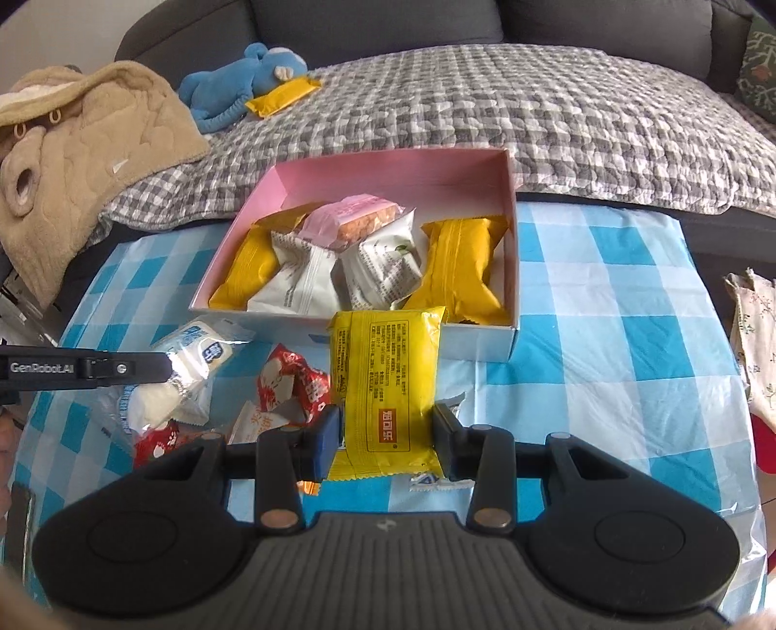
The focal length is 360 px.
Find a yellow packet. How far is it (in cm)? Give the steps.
Position in the image: (383, 353)
Endpoints: (385, 475), (387, 311)
Span in the image = √((387 − 385)² + (475 − 311)²) = 164 px
Actual span ≈ 6.7 cm
Distance from the camera = focal length × actual span ÷ span in the image = 360 × 6.7 ÷ 164 = 14.7 cm
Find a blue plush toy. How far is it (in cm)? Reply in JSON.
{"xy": [217, 97], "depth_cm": 55.9}
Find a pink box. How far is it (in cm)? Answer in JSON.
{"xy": [440, 182], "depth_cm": 34.1}
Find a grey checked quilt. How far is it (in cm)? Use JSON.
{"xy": [586, 123], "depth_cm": 30.2}
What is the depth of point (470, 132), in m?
0.330
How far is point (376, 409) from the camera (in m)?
0.138
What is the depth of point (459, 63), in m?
0.482
